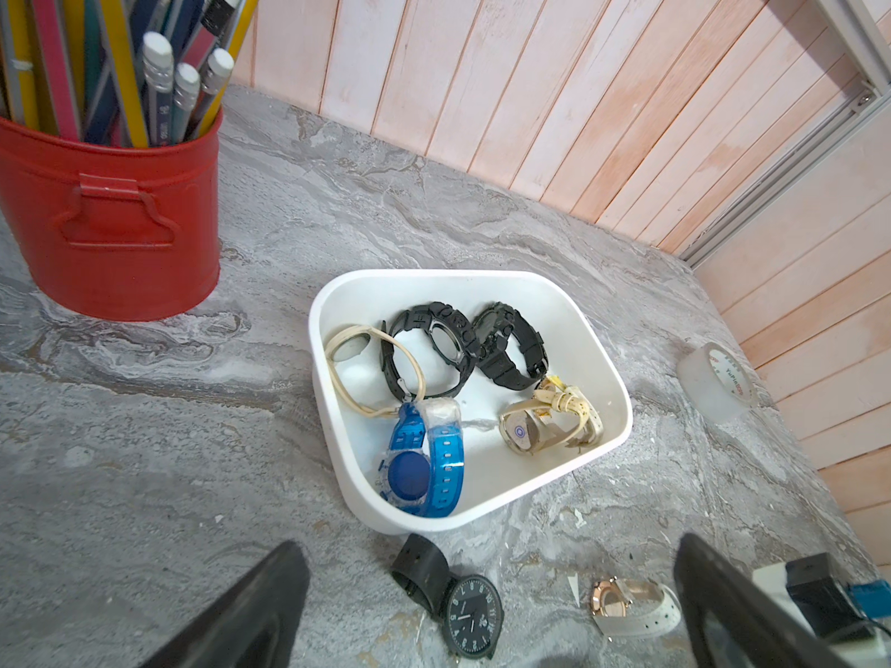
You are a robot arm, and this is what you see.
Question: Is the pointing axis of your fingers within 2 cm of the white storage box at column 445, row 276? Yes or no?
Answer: no

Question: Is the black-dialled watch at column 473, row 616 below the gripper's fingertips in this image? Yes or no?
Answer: Yes.

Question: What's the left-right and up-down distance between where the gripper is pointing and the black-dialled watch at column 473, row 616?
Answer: Correction is 1.0 cm to the left and 15.2 cm down.

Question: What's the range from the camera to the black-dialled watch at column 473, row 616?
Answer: About 22.5 cm from the camera.

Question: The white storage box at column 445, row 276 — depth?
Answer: The white storage box at column 445, row 276 sits about 29.1 cm away.

